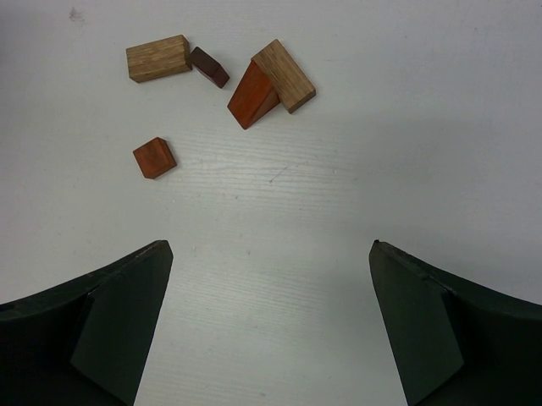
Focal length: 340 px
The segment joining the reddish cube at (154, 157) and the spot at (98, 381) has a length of 24 cm.
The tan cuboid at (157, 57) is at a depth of 31 cm.
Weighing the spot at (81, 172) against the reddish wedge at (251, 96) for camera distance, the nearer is the reddish wedge at (251, 96).
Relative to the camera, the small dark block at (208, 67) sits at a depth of 28 cm.
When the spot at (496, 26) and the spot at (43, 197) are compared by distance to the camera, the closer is the spot at (496, 26).
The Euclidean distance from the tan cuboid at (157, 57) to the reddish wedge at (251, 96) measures 10 cm.
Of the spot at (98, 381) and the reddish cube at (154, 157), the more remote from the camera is the reddish cube at (154, 157).
